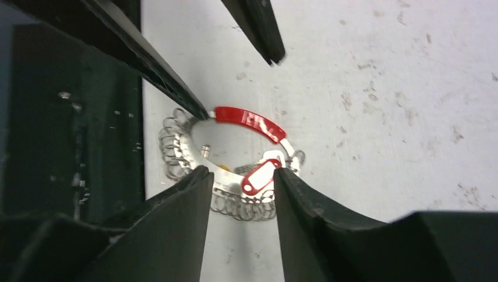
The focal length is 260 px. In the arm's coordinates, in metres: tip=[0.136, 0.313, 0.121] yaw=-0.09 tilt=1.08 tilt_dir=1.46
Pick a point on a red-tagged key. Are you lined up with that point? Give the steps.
Red-tagged key: at (258, 179)
Spot straight below the gripper: (238, 181)
Offset right in the image ≈ 0.021 m
Offset up in the image ≈ 0.003 m
Image right, in the arm's axes = (cos(yaw), sin(yaw)) = (cos(-0.09), sin(-0.09)) = (0.996, -0.090)
Image up, in the arm's axes = (-sin(yaw), cos(yaw)) = (0.090, 0.996)
Move = offset right × image right + offset up × image up = 0.021 × (0.996, -0.090) + 0.003 × (0.090, 0.996) = (0.021, 0.001) m
Target = tip + move = (0.136, 0.313) + (0.021, 0.001) = (0.157, 0.314) m
Length of the move = √(0.021² + 0.001²) = 0.021 m
Lined up (within 0.02 m)? 0.021 ≥ 0.02, so no
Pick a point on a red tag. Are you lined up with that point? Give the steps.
Red tag: at (231, 114)
Spot straight below the gripper: (238, 181)
Offset right in the image ≈ -0.008 m
Offset up in the image ≈ 0.072 m
Image right, in the arm's axes = (cos(yaw), sin(yaw)) = (cos(-0.09), sin(-0.09)) = (0.996, -0.090)
Image up, in the arm's axes = (-sin(yaw), cos(yaw)) = (0.090, 0.996)
Move = offset right × image right + offset up × image up = -0.008 × (0.996, -0.090) + 0.072 × (0.090, 0.996) = (-0.001, 0.072) m
Target = tip + move = (0.136, 0.313) + (-0.001, 0.072) = (0.135, 0.385) m
Length of the move = √((-0.001)² + 0.072²) = 0.072 m
Lined up (within 0.02 m)? 0.072 ≥ 0.02, so no
